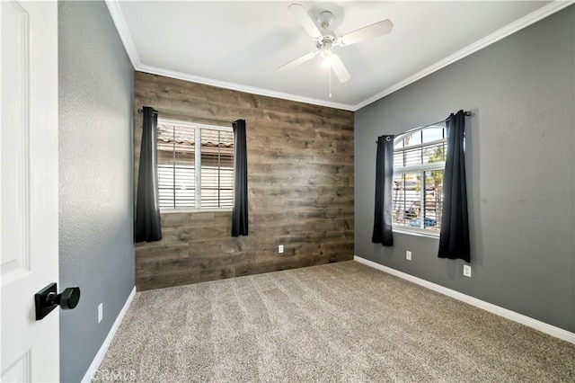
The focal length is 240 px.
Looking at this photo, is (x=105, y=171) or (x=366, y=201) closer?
(x=105, y=171)

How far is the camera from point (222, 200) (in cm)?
340

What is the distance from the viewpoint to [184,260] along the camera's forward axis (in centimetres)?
315

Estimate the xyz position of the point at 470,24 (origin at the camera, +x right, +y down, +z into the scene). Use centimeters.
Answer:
(175, -159, 225)

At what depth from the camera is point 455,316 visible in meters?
2.36

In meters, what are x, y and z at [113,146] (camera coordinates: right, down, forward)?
(-1.52, -0.40, 2.06)

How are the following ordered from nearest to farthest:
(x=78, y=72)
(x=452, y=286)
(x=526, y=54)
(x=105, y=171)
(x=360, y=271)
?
(x=78, y=72) → (x=105, y=171) → (x=526, y=54) → (x=452, y=286) → (x=360, y=271)

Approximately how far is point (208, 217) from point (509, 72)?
3.75m

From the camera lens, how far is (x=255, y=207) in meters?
3.56

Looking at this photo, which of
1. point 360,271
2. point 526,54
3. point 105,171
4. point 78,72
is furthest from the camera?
point 360,271

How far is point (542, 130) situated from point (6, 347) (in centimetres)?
342

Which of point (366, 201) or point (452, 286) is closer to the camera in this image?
point (452, 286)

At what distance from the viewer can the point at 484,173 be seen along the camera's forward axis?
98.6 inches

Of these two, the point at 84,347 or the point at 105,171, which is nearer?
the point at 84,347

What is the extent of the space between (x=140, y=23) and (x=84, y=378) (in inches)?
113

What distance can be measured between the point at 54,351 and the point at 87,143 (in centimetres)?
128

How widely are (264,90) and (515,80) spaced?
2.90 m

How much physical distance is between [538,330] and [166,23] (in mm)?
4415

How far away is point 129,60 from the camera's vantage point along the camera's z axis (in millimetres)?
2682

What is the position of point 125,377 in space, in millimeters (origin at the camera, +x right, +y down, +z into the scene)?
(-1086, 1242, 1579)

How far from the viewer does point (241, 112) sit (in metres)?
3.47

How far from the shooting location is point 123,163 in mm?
2375

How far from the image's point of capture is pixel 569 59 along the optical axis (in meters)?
1.96
